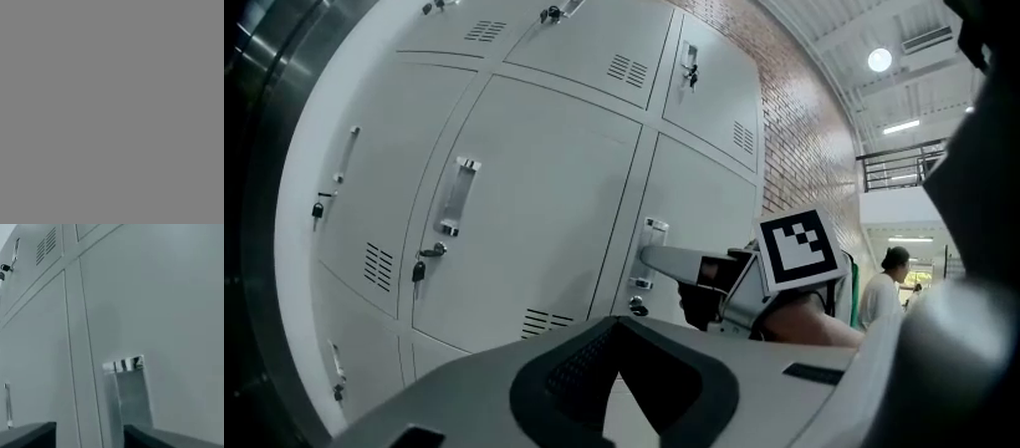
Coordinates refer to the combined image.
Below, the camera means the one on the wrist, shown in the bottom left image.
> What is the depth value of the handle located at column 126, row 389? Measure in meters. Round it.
0.13 meters
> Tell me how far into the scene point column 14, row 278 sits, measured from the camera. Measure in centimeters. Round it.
34 centimeters
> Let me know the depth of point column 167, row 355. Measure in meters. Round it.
0.11 meters
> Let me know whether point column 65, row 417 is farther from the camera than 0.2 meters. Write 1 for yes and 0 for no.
0
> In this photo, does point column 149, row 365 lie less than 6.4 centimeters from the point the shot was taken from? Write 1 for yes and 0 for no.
0
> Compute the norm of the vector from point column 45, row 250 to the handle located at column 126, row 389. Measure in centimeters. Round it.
29 centimeters
